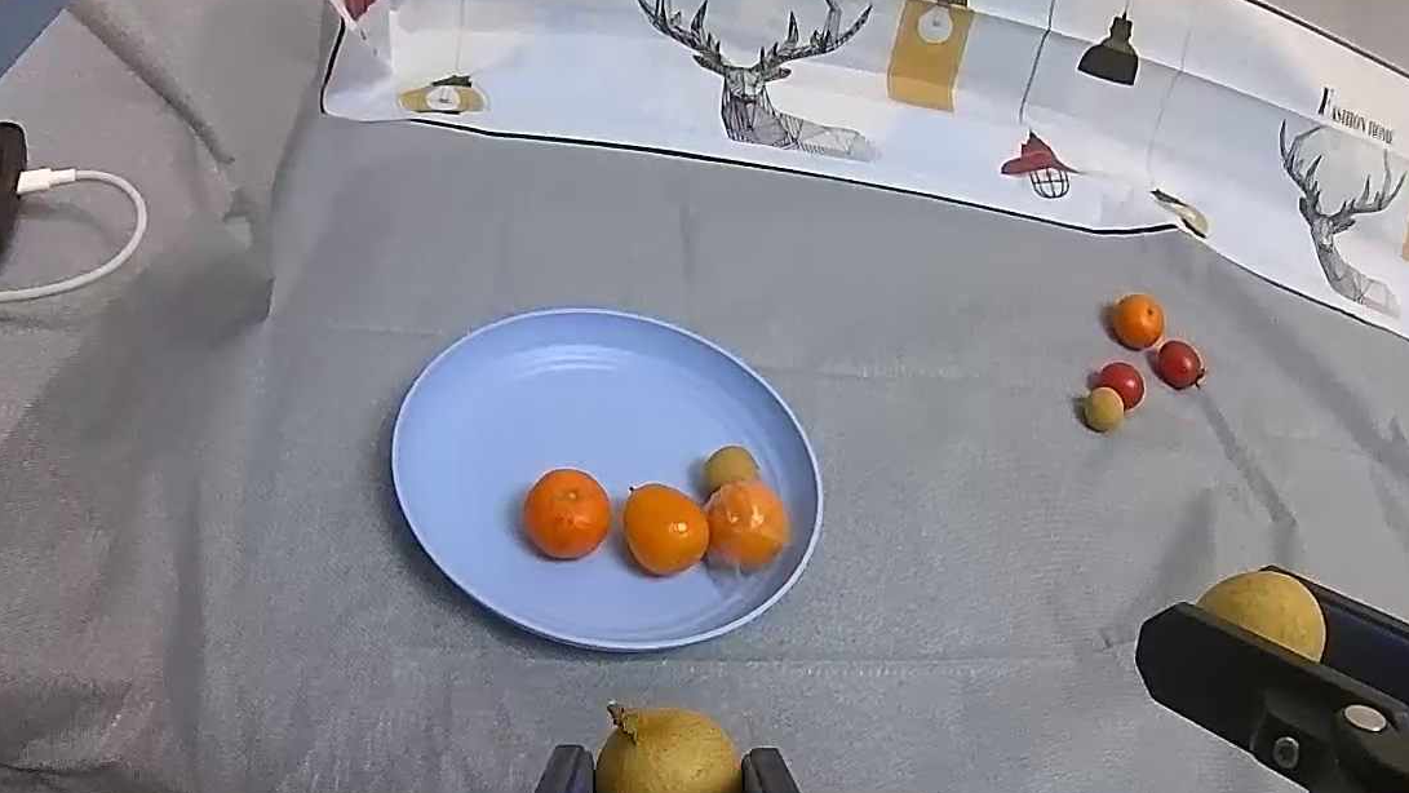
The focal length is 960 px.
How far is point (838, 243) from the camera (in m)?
0.607
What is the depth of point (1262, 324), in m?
0.650
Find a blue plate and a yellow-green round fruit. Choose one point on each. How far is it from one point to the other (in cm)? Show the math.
Blue plate: pixel (632, 399), depth ≈ 47.5 cm
Yellow-green round fruit: pixel (732, 464), depth ≈ 44.6 cm
Difference across the image ≈ 5.9 cm
Depth difference = 47.5 − 44.6 = 2.9 cm
Distance = √(difference across the image² + depth difference²) = √(5.9² + 2.9²) = 6.6 cm
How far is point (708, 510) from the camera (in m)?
0.421
